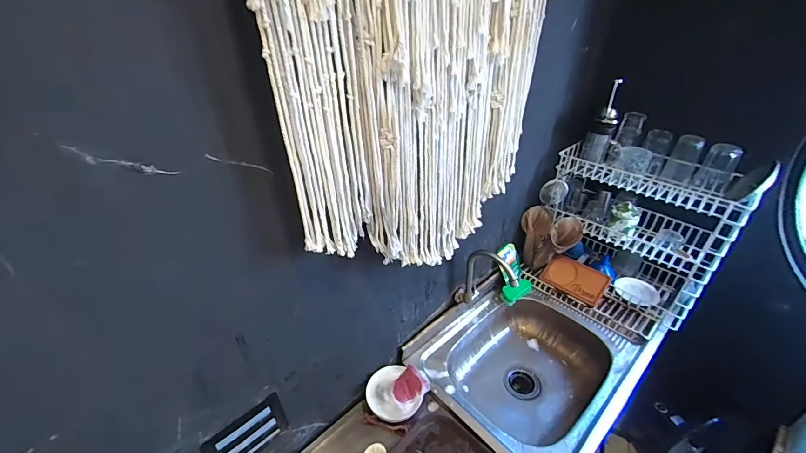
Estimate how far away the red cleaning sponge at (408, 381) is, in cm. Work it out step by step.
Edge pixels: (394, 398), (421, 375)
Actual size ≈ 9.3 cm
Apparent size = sqrt((421 - 394)^2 + (398 - 375)^2) = 35 px
Focal length ≈ 350 px
Depth = focal length * actual size / apparent size = 350 * 9.3 / 35 = 93.0 cm
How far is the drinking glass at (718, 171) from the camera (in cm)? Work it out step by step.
Edge pixels: (729, 143), (706, 189)
Actual size ≈ 14.7 cm
Apparent size = sqrt((729 - 706)^2 + (189 - 143)^2) = 51 px
Depth = focal length * actual size / apparent size = 350 * 14.7 / 51 = 100.9 cm
